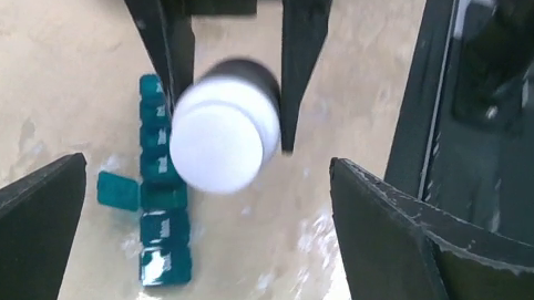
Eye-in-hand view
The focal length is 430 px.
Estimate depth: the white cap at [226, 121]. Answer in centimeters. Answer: 17.4 centimeters
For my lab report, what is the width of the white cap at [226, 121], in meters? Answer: 0.048 meters
